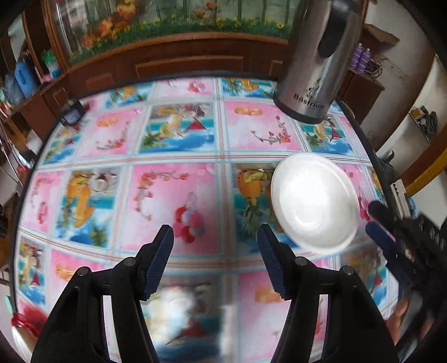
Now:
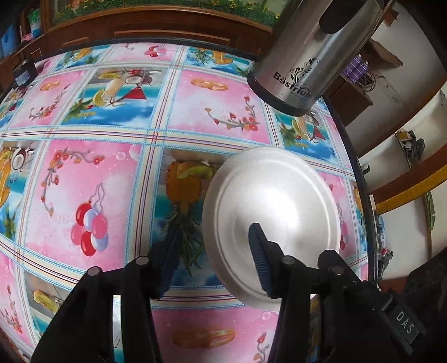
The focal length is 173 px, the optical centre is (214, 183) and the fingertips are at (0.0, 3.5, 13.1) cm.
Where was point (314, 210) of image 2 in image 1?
[339, 192]
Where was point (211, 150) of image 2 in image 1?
[264, 161]
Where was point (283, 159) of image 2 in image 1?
[311, 160]
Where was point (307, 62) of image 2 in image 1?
[316, 82]
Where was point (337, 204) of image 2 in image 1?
[358, 186]
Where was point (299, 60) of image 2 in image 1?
[309, 81]
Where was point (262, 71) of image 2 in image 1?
[284, 94]
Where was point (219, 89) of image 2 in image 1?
[256, 114]
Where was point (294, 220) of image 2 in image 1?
[327, 202]
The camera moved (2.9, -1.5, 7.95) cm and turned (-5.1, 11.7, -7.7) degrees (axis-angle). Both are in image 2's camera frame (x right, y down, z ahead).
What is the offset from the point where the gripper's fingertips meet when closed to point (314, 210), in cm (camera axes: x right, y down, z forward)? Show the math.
In image 1: (339, 192)
Lens distortion: too large to triangulate
Depth ~ 14.7 cm
Right of the camera ~ 9.8 cm
Down from the camera ~ 2.7 cm
From the fingertips = (right, down, depth) - fingertips = (9.8, 2.7, 14.7) - (0.0, 3.5, 13.1) = (9.8, -0.8, 1.6) cm
Is that point where the fingertips would close? no
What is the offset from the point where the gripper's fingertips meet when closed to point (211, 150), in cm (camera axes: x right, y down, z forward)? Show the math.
In image 1: (264, 161)
Lens distortion: too large to triangulate
Depth ~ 17.7 cm
Right of the camera = (x - centre x) * depth / focal length = (211 - 214) * 17.7 / 173 = -0.3 cm
Down from the camera = (y - centre y) * depth / focal length = (150 - 183) * 17.7 / 173 = -3.4 cm
From the fingertips = (right, down, depth) - fingertips = (-0.3, -3.4, 17.7) - (0.0, 3.5, 13.1) = (-0.3, -6.9, 4.6) cm
Is that point where the fingertips would close? no
